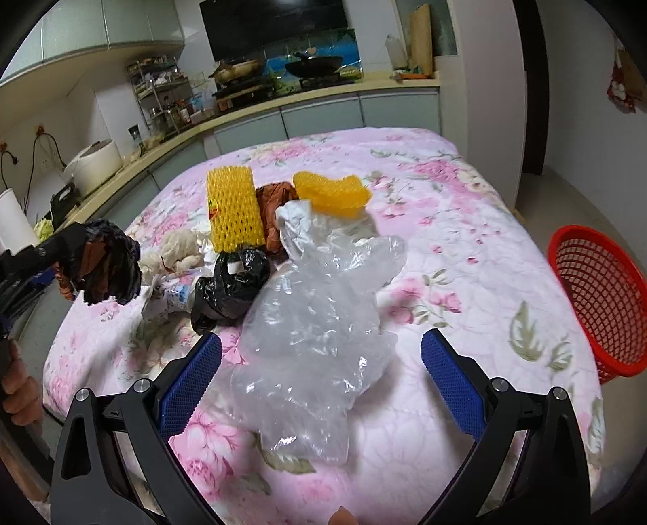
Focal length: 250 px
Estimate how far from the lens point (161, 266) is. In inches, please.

approximately 8.5 inches

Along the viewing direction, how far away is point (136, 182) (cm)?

approximately 65.4 centimeters

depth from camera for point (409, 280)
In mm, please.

approximately 175 millimeters

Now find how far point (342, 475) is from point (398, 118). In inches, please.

approximately 48.3 inches

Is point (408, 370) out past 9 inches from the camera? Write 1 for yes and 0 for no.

0

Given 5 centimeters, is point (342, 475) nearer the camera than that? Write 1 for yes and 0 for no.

0

